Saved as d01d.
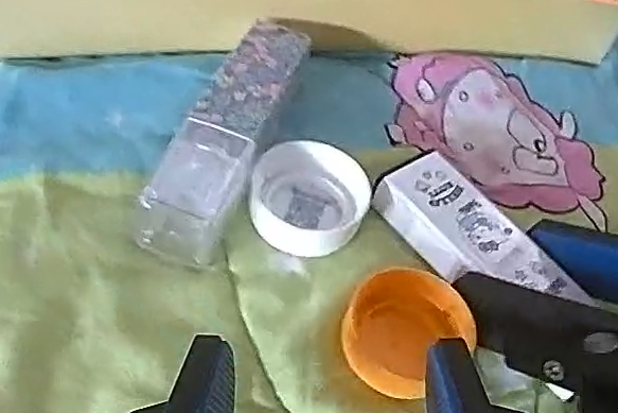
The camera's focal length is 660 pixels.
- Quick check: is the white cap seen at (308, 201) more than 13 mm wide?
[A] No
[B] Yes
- B
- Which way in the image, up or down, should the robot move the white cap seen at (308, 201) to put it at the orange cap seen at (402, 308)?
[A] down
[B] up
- A
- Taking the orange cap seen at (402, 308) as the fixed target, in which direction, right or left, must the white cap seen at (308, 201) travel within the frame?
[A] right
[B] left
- A
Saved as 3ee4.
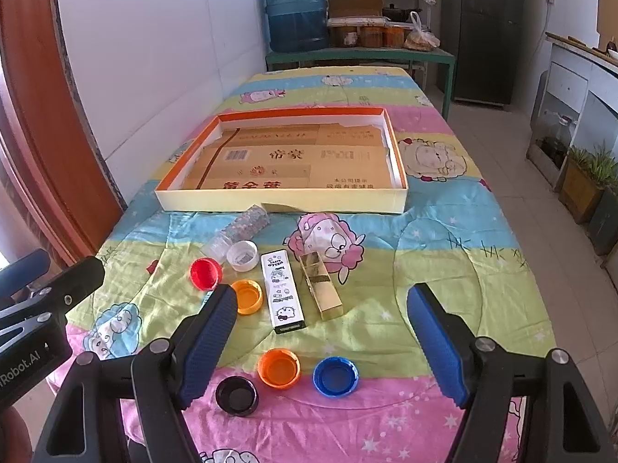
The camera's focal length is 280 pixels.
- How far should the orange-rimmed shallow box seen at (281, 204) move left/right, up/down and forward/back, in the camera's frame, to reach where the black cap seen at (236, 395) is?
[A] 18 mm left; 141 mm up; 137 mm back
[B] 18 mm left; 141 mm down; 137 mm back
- B
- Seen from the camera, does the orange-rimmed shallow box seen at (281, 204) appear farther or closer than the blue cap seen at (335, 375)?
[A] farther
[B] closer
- A
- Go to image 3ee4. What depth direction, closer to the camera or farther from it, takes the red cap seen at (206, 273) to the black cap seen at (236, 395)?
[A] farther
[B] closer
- B
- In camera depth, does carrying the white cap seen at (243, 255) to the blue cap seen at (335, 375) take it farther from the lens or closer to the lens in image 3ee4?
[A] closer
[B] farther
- A
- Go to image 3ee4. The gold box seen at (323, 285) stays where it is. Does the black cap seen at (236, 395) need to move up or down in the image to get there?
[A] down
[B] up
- B
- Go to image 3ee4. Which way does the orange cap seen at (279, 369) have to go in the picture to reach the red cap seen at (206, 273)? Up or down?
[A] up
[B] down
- A
